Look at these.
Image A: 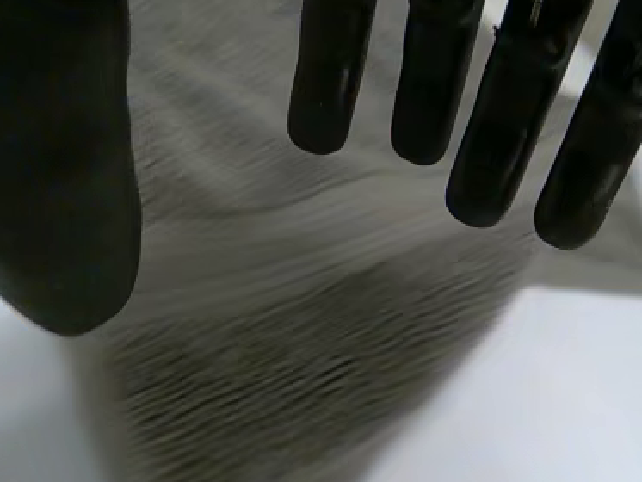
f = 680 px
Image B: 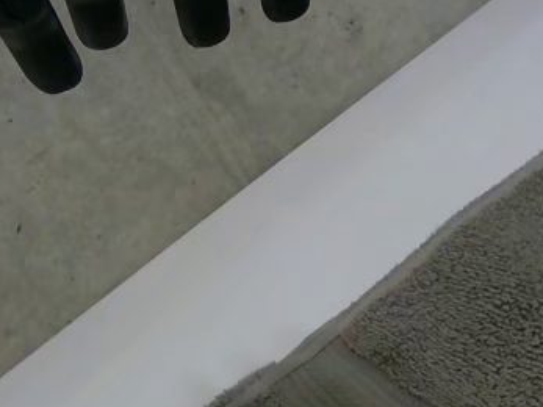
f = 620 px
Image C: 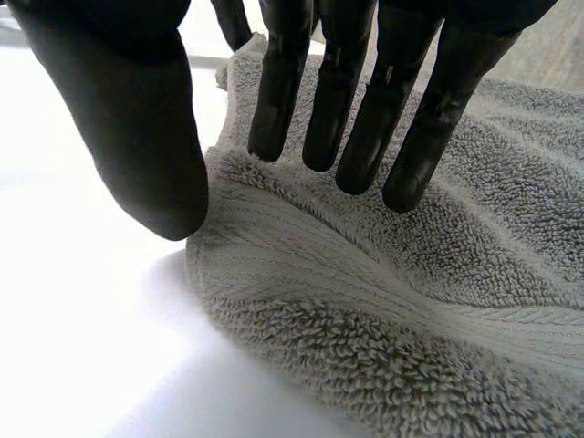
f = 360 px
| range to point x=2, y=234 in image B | 22 inches |
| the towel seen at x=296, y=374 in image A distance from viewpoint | 8 inches |
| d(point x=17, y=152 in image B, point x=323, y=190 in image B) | 11 inches |
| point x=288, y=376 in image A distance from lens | 8 inches |
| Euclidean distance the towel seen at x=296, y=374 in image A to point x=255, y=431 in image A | 1 inch |
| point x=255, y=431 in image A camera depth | 7 inches |
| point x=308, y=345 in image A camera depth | 8 inches |
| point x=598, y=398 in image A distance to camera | 11 inches |
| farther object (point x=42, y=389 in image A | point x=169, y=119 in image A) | Point x=169, y=119 in image A |
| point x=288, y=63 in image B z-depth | 27 inches |
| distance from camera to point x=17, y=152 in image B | 22 inches |
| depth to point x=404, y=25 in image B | 29 inches |
